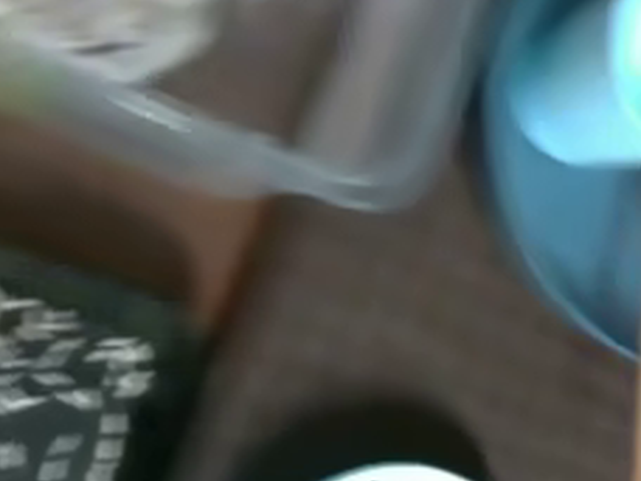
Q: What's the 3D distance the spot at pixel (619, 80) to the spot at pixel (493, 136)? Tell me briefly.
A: 2.8 inches or so.
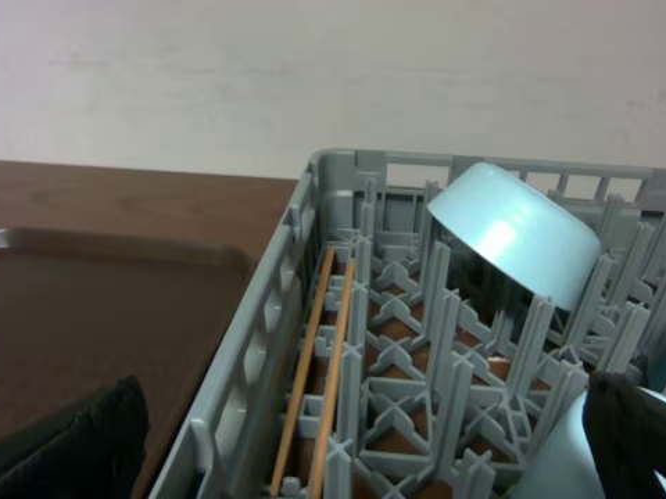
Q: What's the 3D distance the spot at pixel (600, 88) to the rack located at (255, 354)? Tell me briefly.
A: 20.6 inches or so.
